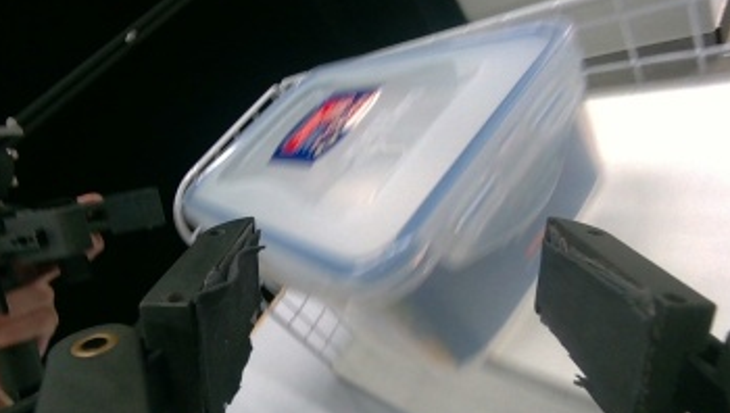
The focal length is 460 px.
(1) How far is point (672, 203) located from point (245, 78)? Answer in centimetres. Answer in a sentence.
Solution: From point (672, 203) to point (245, 78) it is 99.3 cm.
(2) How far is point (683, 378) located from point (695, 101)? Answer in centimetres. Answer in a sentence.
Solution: From point (683, 378) to point (695, 101) it is 51.5 cm.
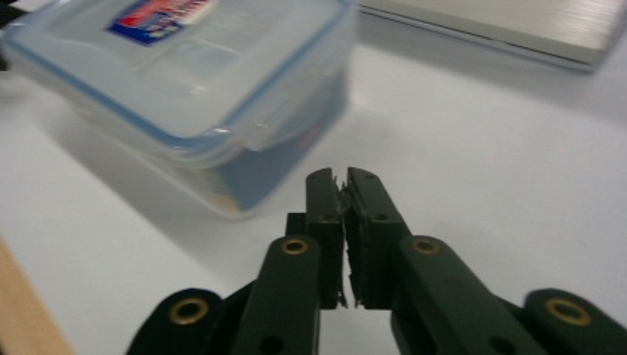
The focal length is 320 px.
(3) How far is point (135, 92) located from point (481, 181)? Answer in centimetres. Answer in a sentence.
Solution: From point (135, 92) to point (481, 181) it is 18.3 cm.
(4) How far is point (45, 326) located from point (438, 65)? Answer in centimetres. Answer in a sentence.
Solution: From point (45, 326) to point (438, 65) it is 28.6 cm.
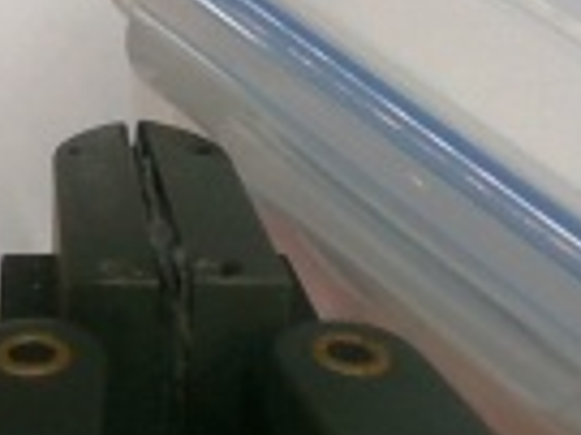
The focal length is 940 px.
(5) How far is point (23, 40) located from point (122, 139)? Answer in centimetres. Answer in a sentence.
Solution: From point (23, 40) to point (122, 139) it is 6.6 cm.
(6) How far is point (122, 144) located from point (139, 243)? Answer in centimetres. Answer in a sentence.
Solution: From point (122, 144) to point (139, 243) it is 2.7 cm.
